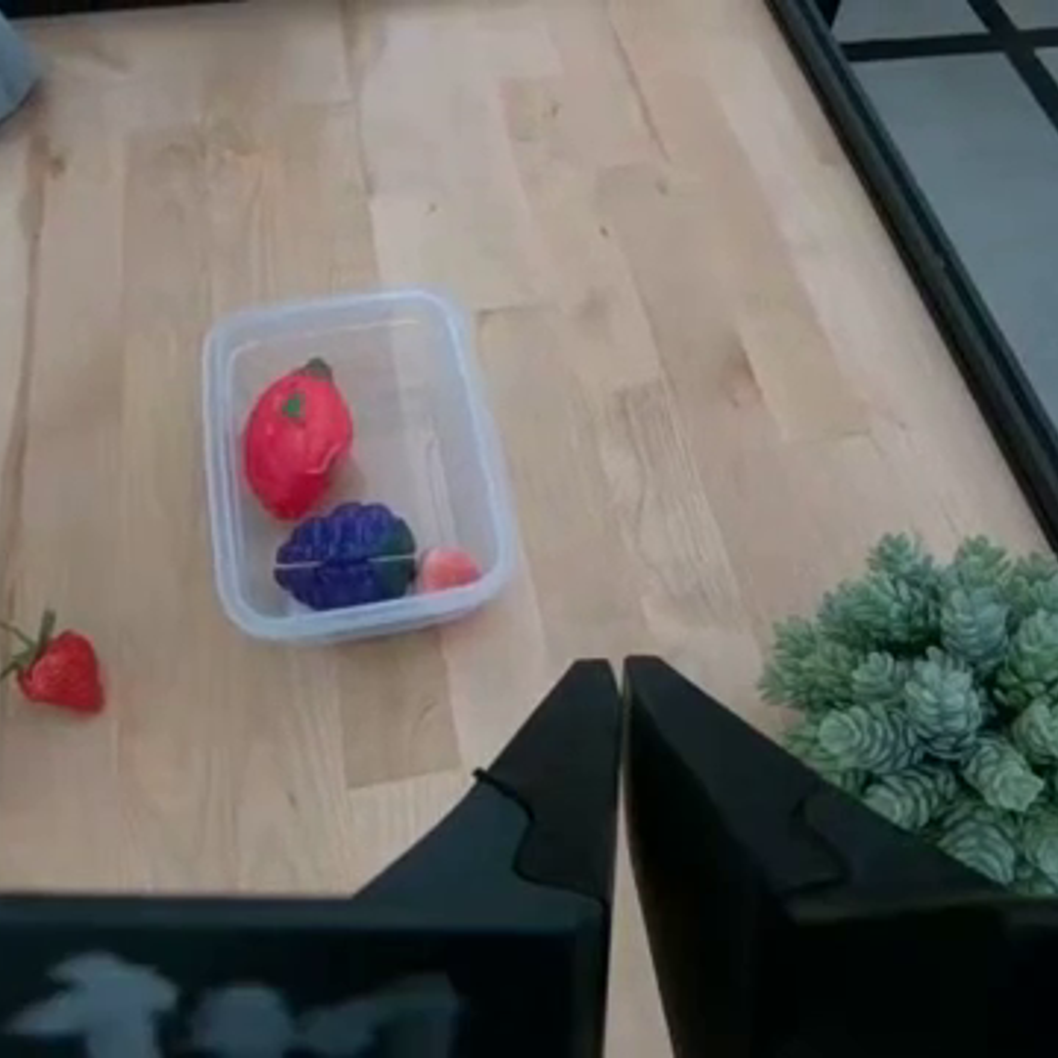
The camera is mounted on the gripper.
teleop here, will the red fruit at column 298, row 430 fit between the pads at 1 inch open? Answer: no
how far between the small strawberry at column 57, row 662 and the red fruit at column 298, row 430
Tell me briefly. Answer: Around 5.5 inches.
